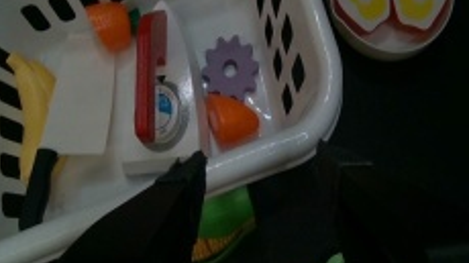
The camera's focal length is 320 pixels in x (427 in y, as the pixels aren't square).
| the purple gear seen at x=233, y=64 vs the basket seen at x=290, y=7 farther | purple gear |
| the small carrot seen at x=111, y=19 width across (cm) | 3.2 |
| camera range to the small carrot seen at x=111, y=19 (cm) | 29.4 |
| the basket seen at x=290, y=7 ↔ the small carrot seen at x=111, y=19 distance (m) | 0.171 |
